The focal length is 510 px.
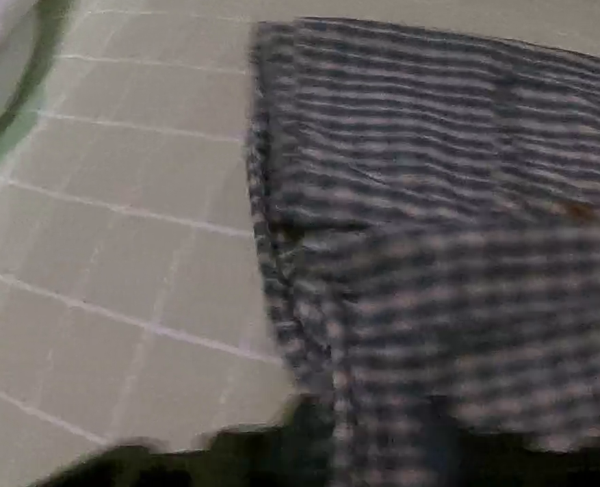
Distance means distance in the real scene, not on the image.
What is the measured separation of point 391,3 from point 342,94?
9.2 cm

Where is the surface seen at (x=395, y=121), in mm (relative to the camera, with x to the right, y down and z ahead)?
(42, -56, 229)

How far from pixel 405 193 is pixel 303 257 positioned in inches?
1.93

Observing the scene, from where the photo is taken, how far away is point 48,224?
0.722 feet

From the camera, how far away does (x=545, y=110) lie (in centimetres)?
23.1

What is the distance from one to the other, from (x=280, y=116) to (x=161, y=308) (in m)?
0.103

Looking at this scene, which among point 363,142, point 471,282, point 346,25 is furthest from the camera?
point 346,25

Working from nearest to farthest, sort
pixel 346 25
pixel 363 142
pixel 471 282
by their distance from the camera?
pixel 471 282
pixel 363 142
pixel 346 25

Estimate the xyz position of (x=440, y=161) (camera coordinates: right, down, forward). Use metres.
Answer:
(0.059, -0.035, 0.214)

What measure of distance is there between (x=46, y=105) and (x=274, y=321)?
19.2 centimetres

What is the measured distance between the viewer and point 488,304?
6.85 inches

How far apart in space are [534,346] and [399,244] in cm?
6.1

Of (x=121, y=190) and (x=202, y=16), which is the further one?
(x=202, y=16)

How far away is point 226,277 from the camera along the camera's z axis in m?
0.197

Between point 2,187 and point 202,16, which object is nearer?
point 2,187

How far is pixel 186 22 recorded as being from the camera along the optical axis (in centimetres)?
29.1

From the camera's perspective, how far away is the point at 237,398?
172 millimetres

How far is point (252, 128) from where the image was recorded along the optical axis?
0.773 feet

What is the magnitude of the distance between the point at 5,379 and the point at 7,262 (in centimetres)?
5.5

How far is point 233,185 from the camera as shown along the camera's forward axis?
8.67 inches

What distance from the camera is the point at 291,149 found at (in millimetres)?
224

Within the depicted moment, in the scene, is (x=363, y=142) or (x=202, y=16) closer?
(x=363, y=142)

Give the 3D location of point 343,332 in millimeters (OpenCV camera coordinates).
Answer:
(14, 30, 171)
